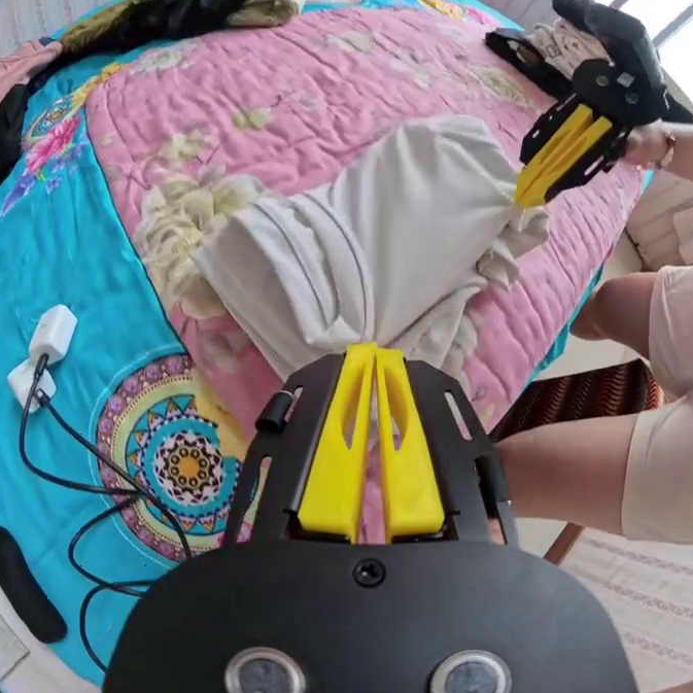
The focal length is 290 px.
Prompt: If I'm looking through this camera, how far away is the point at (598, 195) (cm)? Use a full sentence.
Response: From the lens, the point at (598, 195) is about 48.2 cm away.

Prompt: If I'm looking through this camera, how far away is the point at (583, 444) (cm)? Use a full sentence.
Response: From the lens, the point at (583, 444) is about 33.1 cm away.

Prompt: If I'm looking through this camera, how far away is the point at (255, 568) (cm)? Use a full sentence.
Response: From the lens, the point at (255, 568) is about 4.7 cm away.

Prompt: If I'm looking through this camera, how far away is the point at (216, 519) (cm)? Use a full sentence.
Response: From the lens, the point at (216, 519) is about 23.9 cm away.

